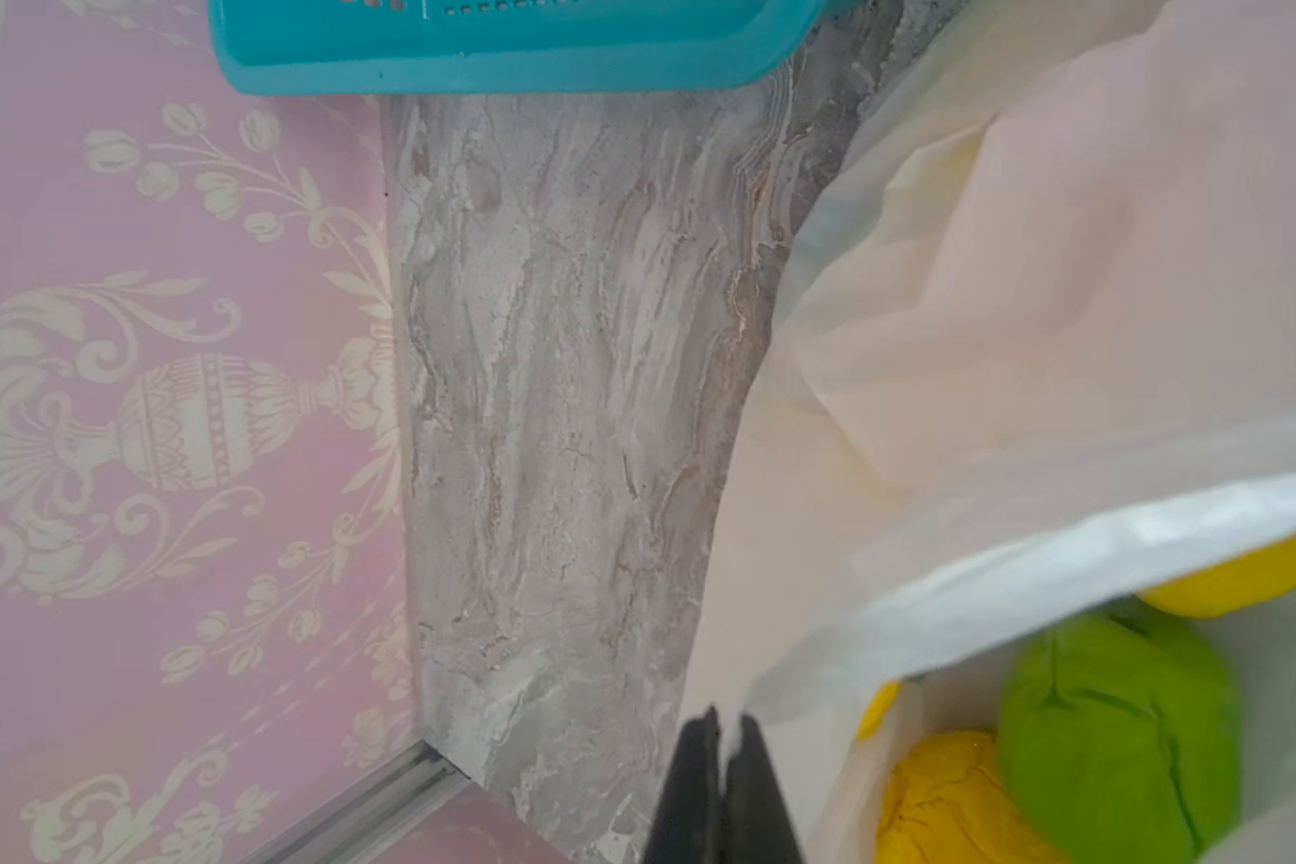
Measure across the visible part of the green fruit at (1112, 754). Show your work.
Real size ≈ 7.5 cm
Endpoints: (1037, 827), (1218, 653)
Size in the image = sqrt((1218 - 1037)^2 + (827 - 653)^2) = 251 px
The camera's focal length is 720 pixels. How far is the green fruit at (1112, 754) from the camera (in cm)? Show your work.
Distance from the camera = focal length * real size / size in the image = 720 * 7.5 / 251 = 21.5 cm
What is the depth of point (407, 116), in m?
0.459
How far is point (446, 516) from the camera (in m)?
0.505
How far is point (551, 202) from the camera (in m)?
0.398
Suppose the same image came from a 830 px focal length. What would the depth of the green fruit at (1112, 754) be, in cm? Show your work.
Distance from the camera = focal length * real size / size in the image = 830 * 7.5 / 251 = 24.8 cm
